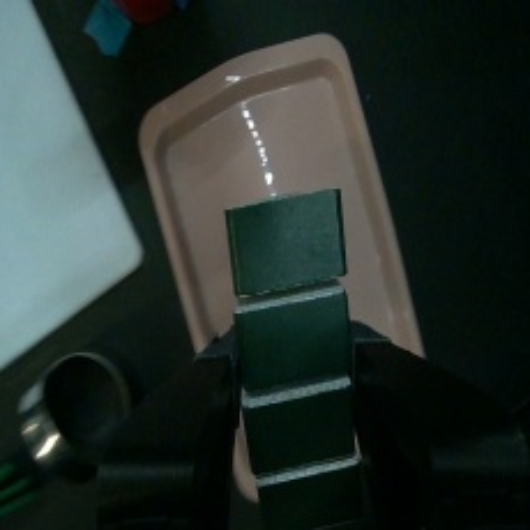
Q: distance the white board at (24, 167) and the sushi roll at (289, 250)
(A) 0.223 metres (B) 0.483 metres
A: A
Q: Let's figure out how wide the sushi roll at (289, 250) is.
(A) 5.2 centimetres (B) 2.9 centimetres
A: B
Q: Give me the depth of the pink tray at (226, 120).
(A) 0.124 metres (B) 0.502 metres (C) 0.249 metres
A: C
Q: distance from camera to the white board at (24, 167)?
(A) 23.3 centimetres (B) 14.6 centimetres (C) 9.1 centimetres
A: A
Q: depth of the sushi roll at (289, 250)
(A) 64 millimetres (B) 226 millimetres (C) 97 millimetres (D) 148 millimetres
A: C
